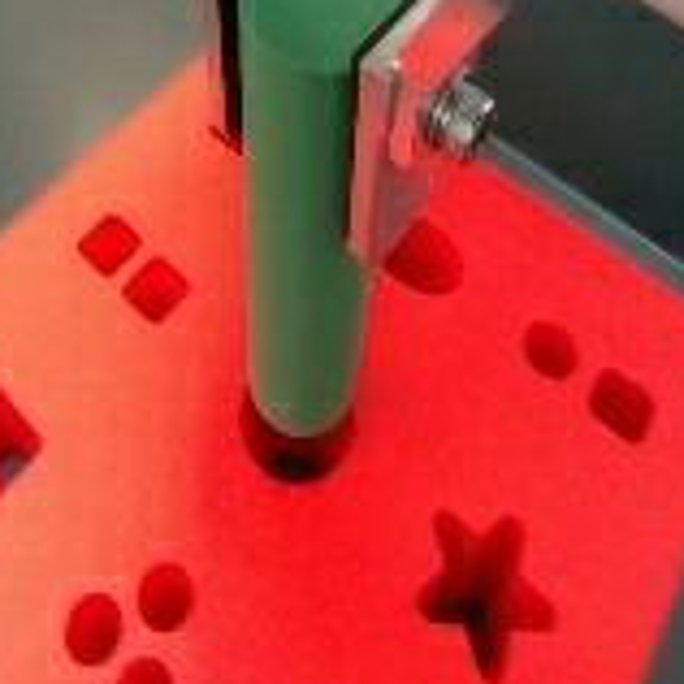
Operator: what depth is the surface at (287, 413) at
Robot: Roughly 180mm.
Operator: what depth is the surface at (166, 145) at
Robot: Roughly 264mm.
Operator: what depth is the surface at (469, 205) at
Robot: Roughly 261mm.
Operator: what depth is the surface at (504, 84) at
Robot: Roughly 338mm.
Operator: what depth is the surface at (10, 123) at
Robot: Roughly 334mm.
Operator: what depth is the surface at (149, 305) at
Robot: Roughly 243mm.
